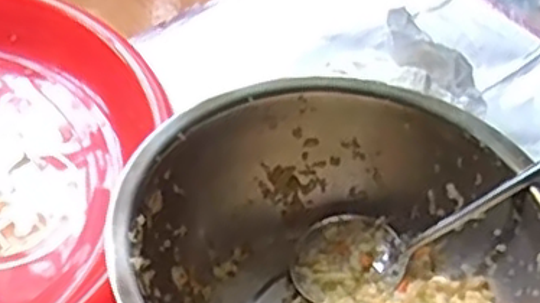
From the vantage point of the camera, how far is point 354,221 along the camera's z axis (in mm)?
408

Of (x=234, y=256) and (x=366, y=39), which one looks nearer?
(x=234, y=256)

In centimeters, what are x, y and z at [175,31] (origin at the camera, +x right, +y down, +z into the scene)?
(-6.2, -7.9, 53.2)

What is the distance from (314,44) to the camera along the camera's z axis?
1.735ft

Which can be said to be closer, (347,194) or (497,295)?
(497,295)

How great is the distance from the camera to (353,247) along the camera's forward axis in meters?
0.40

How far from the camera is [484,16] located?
0.56m

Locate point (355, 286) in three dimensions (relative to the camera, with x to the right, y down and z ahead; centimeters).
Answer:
(4.0, 6.3, 38.5)

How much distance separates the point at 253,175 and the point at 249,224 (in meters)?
0.03

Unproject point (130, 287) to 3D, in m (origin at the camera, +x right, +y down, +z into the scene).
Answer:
(-0.051, 0.050, 0.298)

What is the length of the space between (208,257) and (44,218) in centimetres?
8.8

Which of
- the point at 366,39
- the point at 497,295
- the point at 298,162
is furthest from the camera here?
the point at 366,39

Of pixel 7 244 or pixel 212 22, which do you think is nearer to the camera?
pixel 7 244

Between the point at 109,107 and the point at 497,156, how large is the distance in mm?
209

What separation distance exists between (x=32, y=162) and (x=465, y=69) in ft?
0.80

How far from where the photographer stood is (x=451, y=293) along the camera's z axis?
1.202 feet

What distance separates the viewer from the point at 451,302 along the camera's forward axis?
36.3 centimetres

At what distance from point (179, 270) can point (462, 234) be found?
5.35 inches

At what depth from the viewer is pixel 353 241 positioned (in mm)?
404

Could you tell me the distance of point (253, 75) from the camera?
1.606ft

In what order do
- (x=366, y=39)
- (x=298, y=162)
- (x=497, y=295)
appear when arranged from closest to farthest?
(x=497, y=295), (x=298, y=162), (x=366, y=39)

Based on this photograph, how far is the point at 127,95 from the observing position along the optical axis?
1.462 ft

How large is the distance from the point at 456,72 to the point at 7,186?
25.5cm
